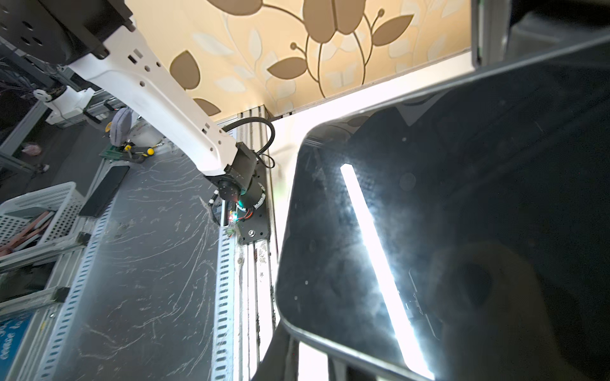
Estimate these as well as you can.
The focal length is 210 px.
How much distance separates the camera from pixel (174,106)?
Seen from the camera, pixel (174,106) lies at a depth of 0.272 meters.
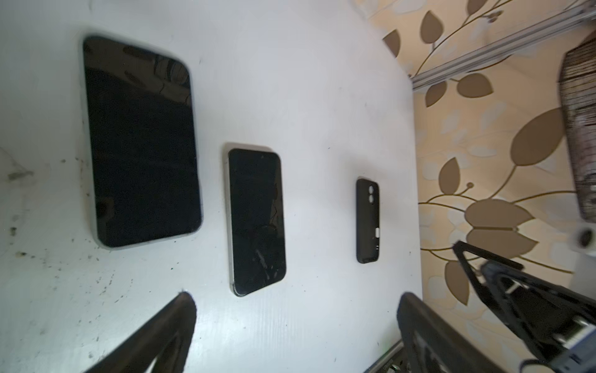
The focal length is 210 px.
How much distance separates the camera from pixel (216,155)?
Seen from the camera, pixel (216,155) lies at a depth of 0.217 meters.
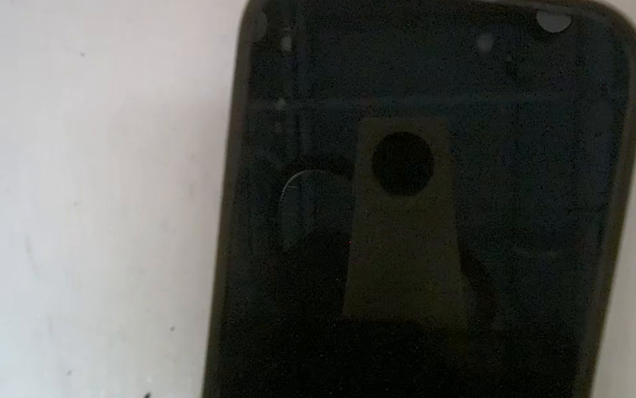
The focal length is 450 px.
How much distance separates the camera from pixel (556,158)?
Seen from the camera, pixel (556,158) lies at a depth of 0.079 meters.
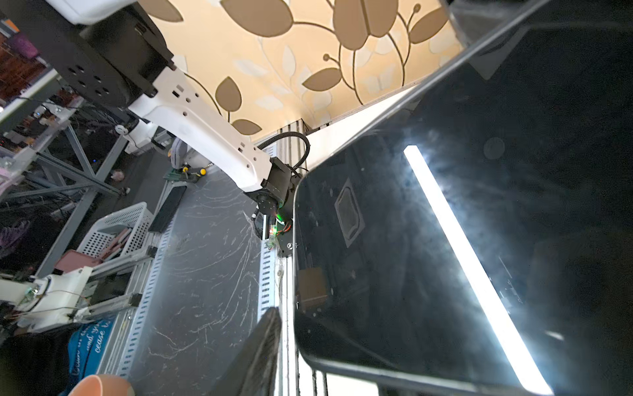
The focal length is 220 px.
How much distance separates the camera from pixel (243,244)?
Seen from the camera, pixel (243,244) lies at a depth of 0.545 meters.
